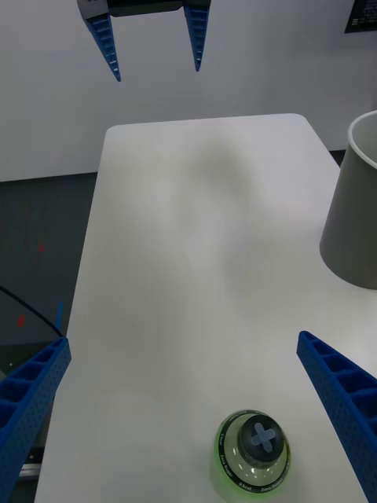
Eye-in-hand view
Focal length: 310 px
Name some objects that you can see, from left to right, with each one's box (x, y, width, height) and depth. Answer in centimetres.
1. green bottle: [211, 410, 80, 93]; 20.8 cm
2. gray trash bin: [320, 111, 57, 178]; 48.9 cm

